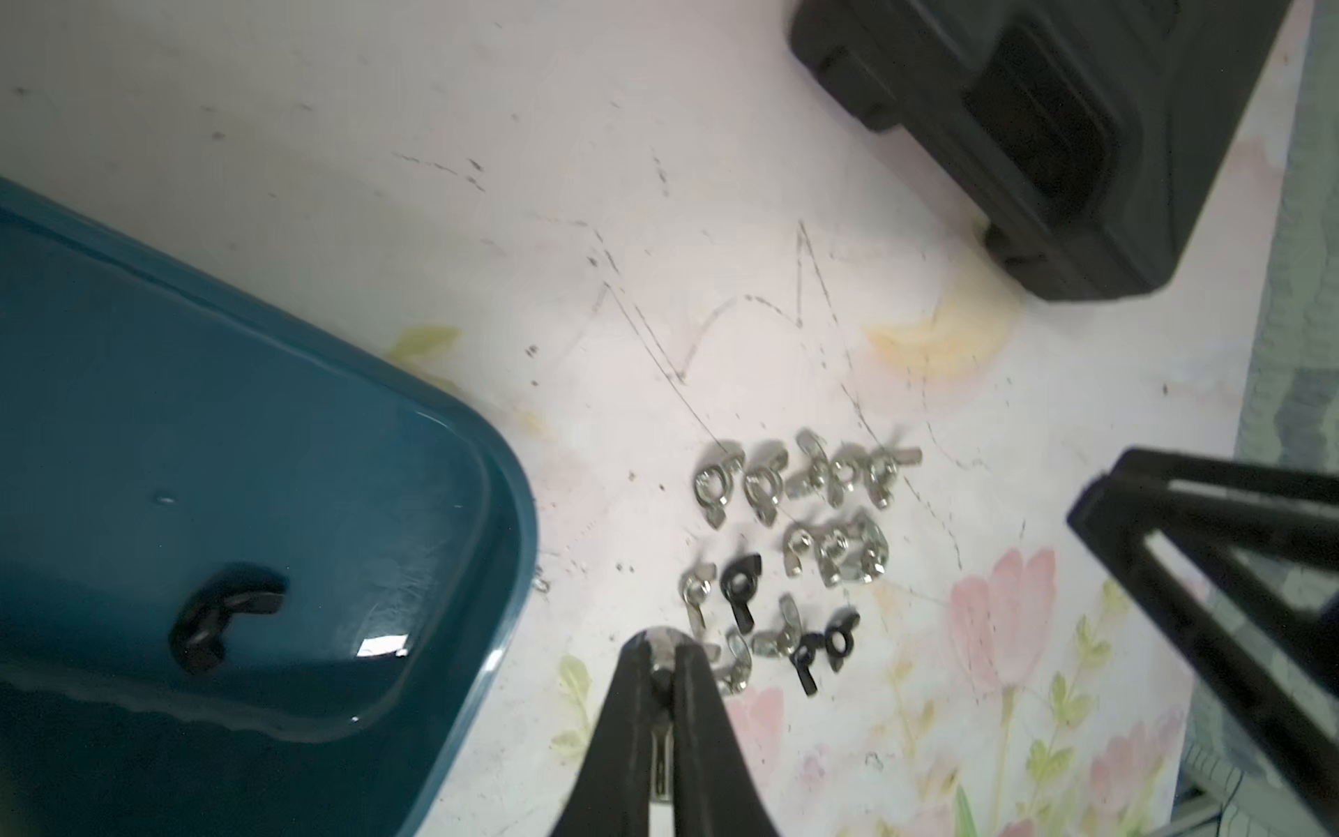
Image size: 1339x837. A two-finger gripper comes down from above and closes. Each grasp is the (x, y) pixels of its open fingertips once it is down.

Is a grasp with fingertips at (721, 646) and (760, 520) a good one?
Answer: Yes

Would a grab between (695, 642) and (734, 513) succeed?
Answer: No

